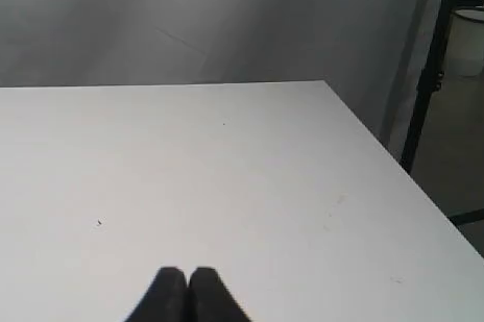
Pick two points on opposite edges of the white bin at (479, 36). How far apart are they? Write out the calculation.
Actual size ≈ 41.3 cm
Edges: (468, 76), (480, 9)
Apparent size = √((480 - 468)² + (76 - 9)²) = 68 px
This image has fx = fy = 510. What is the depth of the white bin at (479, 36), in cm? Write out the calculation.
Depth = focal length × actual size / apparent size = 510 × 41.3 / 68 = 309.8 cm
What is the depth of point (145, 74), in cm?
92.2
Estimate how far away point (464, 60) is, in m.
3.023
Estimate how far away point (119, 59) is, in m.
0.903
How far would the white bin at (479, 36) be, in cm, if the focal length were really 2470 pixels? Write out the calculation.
Depth = focal length × actual size / apparent size = 2470 × 41.3 / 68 = 1500.2 cm
